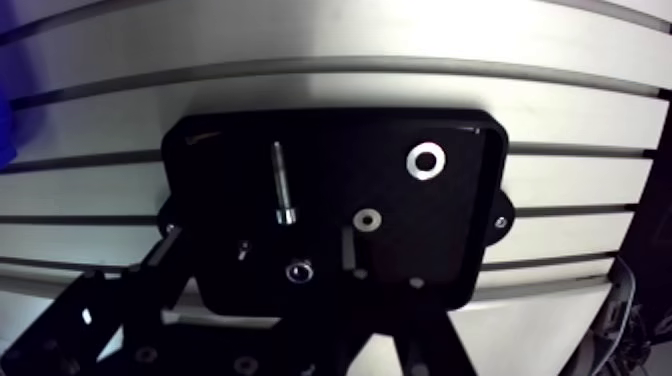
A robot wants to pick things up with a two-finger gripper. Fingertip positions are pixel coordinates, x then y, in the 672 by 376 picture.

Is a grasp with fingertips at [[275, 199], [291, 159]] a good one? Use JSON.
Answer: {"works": false, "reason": "too_narrow"}

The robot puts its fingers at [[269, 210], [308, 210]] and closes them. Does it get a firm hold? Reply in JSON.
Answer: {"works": true}

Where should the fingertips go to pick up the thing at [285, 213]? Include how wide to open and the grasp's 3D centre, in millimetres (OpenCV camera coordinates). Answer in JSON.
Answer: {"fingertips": [[259, 182], [307, 177]], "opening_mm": 29, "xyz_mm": [-29, -11, 227]}

